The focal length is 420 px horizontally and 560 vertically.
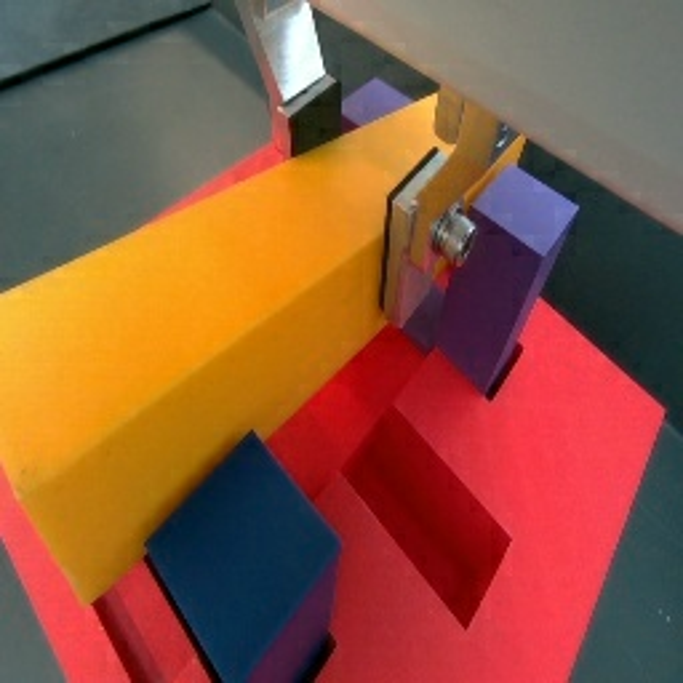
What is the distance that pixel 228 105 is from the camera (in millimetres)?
348

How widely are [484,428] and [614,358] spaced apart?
5.94 inches

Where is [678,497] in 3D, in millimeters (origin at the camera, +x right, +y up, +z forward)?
(202, -69, 241)

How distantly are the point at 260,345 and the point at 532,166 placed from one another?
23.6cm

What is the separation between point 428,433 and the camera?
177 millimetres

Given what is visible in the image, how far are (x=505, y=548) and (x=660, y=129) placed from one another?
5.59 inches

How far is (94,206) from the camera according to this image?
281 mm

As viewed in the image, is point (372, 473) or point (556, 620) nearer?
point (556, 620)

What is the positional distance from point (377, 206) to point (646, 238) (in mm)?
204

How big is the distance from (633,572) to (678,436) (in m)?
0.085

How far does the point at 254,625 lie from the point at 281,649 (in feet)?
0.039

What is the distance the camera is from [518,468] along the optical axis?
0.573 feet

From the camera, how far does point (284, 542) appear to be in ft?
0.296

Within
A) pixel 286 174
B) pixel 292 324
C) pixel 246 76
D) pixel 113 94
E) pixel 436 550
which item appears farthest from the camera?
pixel 246 76

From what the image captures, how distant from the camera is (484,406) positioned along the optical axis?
18.6 centimetres

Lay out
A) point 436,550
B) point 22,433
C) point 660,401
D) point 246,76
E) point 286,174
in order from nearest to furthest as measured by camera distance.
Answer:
point 22,433, point 286,174, point 436,550, point 660,401, point 246,76

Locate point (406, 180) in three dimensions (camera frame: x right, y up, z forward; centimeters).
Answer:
(2.0, 3.3, 11.3)

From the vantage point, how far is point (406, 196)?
109mm

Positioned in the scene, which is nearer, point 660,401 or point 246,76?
point 660,401

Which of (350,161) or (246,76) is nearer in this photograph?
(350,161)

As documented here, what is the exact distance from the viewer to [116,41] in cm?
36.5

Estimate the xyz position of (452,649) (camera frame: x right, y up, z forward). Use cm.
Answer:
(4.0, -7.9, 14.1)

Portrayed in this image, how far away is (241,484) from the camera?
0.313 ft
